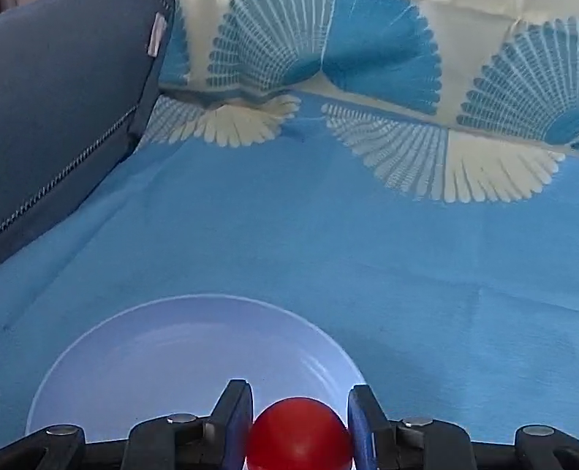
From the viewpoint of this photo, the round red fruit located at (300, 452) is 11.6 cm away.
The spot at pixel (348, 136) lies at a distance from the blue bedsheet located at (381, 246) of about 16.4 cm.
The distance from the camera to the blue bedsheet located at (381, 246) is 44.1 cm.
Ranking the spot at pixel (481, 327) and the spot at pixel (318, 93) by depth, the farther comes out as the spot at pixel (318, 93).
The spot at pixel (259, 47) has a depth from the camera of 58.0 cm.
The extra depth of the spot at pixel (348, 136) over the spot at pixel (454, 210) is 8.2 cm.
